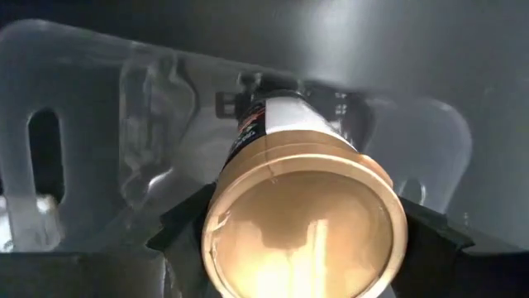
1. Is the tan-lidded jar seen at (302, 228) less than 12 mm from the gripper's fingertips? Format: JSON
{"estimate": false}
